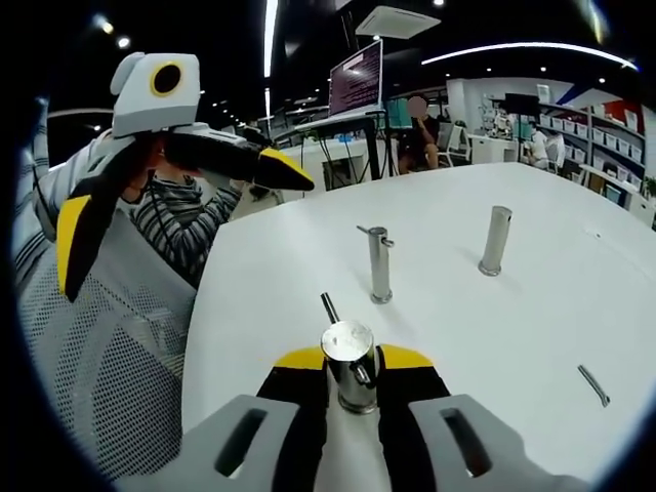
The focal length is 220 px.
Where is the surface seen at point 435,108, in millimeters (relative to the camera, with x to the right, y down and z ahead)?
(2435, -3724, 4394)

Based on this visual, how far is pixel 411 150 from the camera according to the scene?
1.927 metres

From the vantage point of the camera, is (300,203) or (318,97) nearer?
(300,203)

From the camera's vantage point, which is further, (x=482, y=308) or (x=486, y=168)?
(x=486, y=168)

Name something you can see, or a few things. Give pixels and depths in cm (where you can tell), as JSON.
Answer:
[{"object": "bench", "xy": [460, 338], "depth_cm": 12.7}, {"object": "loose cotter", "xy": [593, 383]}, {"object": "pin", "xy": [350, 342], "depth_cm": 7.6}]

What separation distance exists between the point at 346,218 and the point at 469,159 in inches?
138.85

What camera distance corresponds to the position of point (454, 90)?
12.770ft

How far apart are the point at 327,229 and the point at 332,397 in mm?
233

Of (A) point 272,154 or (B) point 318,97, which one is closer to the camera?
(A) point 272,154

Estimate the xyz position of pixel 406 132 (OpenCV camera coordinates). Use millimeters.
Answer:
(532, -971, 1544)

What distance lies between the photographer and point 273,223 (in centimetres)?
36.3

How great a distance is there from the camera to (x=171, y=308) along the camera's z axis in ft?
0.600

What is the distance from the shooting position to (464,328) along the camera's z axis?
5.25 inches

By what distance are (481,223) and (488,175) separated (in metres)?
0.349

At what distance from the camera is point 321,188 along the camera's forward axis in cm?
183.3

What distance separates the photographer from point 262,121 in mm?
4399

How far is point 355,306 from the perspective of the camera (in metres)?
0.174

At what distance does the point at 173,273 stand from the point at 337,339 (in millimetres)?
245
